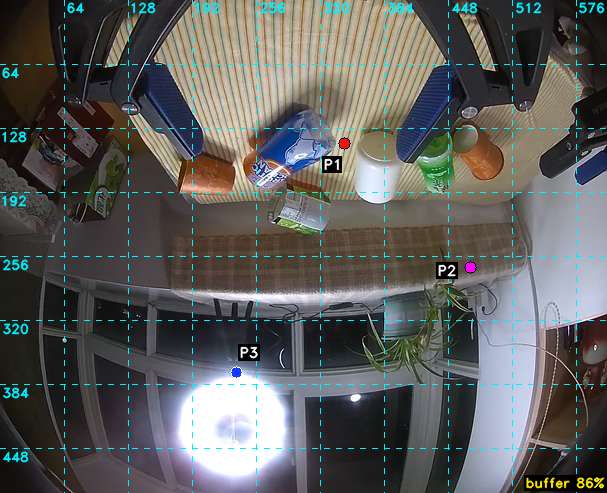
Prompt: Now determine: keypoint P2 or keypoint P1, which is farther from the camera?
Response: keypoint P2

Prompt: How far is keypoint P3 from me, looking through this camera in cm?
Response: 47.8cm

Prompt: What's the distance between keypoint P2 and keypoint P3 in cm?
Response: 61.2cm

